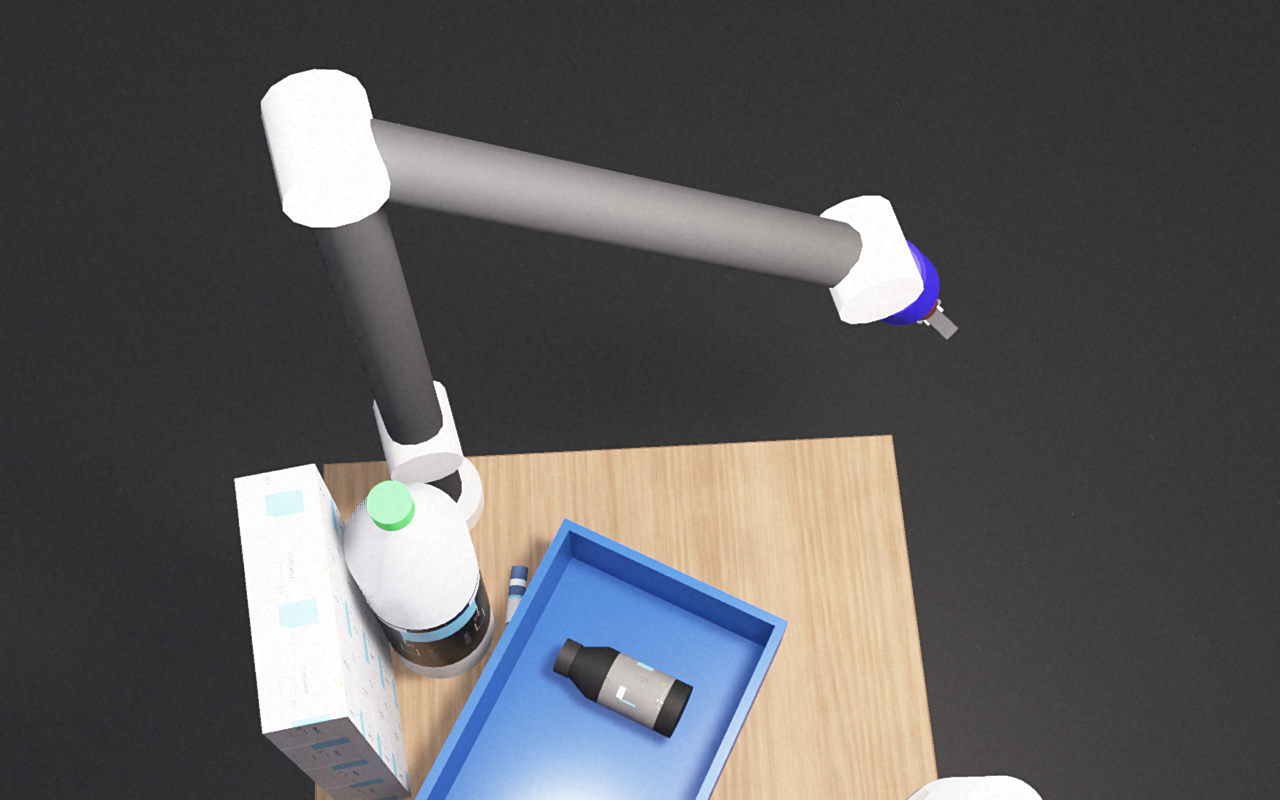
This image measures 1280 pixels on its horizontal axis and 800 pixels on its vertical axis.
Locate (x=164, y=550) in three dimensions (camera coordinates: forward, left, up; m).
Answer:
(1.991, 0.615, -0.195)

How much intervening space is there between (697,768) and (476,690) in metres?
0.195

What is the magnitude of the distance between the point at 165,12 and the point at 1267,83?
165.9cm

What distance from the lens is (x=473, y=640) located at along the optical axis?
1.229 meters

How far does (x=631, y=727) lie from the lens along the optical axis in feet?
4.148

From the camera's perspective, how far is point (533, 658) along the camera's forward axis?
4.222 feet

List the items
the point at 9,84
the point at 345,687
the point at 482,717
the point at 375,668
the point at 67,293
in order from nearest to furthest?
the point at 345,687
the point at 375,668
the point at 482,717
the point at 67,293
the point at 9,84

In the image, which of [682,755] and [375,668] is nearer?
[375,668]

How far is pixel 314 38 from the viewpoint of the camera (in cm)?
231.5

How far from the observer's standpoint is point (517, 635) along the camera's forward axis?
4.060ft

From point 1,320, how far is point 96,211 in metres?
0.204

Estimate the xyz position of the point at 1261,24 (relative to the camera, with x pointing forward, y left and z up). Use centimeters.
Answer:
(233.5, -94.3, 57.0)

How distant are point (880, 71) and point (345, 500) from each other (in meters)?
1.273

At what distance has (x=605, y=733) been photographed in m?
1.262

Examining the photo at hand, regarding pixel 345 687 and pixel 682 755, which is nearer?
pixel 345 687

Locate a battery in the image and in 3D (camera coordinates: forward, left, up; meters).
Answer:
(516, 589), at (1.299, 0.104, -0.160)

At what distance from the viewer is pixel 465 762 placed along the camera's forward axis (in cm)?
125.2

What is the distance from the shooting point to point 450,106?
2267 millimetres
